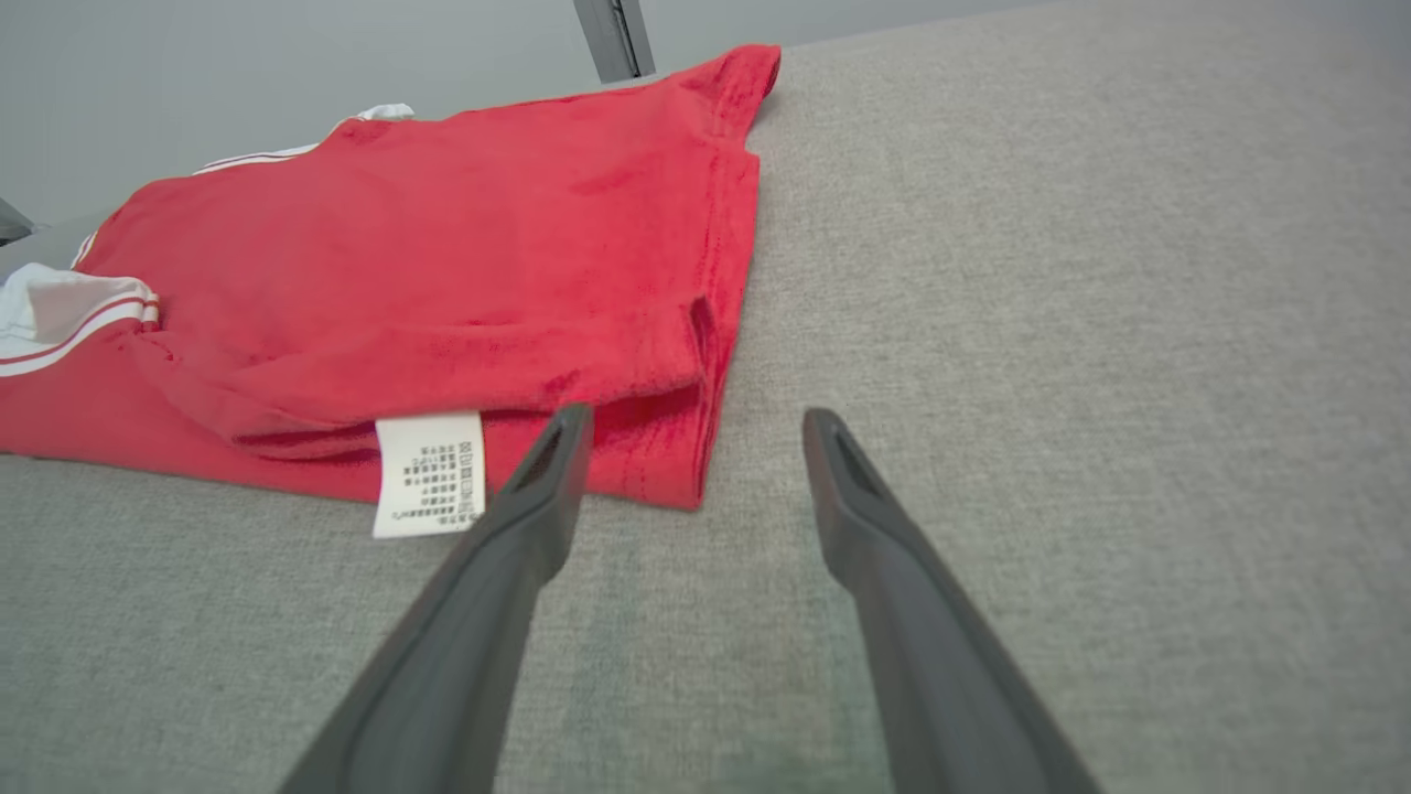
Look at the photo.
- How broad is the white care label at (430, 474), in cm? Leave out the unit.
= 2.7
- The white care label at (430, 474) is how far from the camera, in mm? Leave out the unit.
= 137
